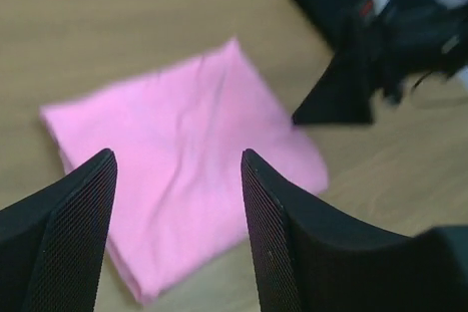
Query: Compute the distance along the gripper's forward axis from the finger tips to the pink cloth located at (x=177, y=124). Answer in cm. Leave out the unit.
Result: 18.5
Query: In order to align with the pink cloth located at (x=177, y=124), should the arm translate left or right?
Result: left
